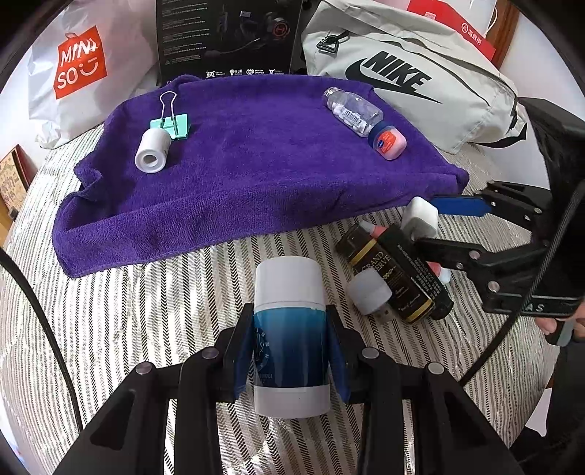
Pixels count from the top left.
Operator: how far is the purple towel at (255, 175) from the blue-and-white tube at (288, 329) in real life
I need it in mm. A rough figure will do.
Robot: roughly 124 mm
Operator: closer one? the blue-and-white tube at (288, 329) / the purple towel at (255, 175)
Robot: That's the blue-and-white tube.
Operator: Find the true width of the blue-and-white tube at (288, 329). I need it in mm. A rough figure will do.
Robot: The blue-and-white tube at (288, 329): about 31 mm.
